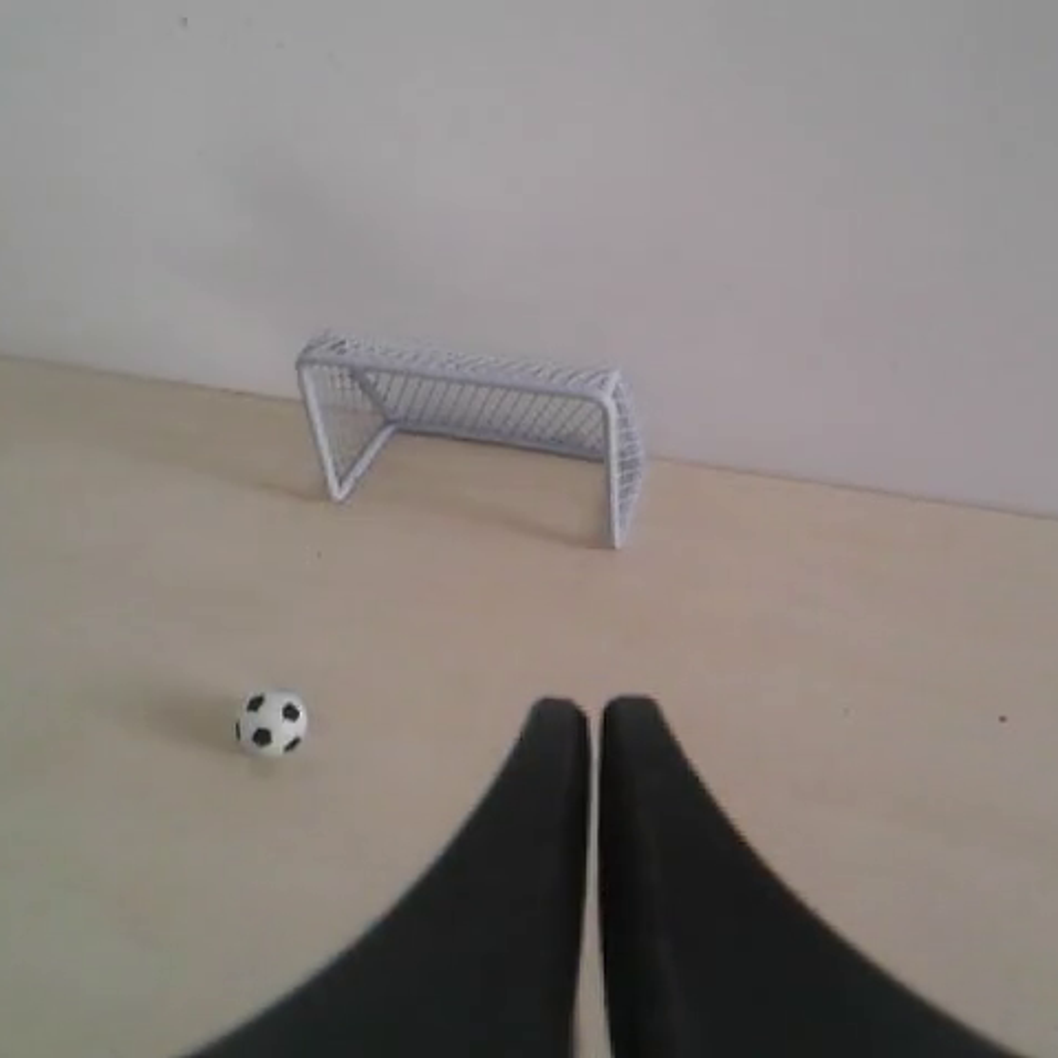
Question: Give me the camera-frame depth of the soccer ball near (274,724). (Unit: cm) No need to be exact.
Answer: 56 centimetres.

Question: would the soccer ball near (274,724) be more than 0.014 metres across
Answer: Yes.

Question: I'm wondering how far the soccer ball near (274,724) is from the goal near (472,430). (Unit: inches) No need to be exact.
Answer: 11 inches.

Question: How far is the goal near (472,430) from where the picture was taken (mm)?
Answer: 768 millimetres.

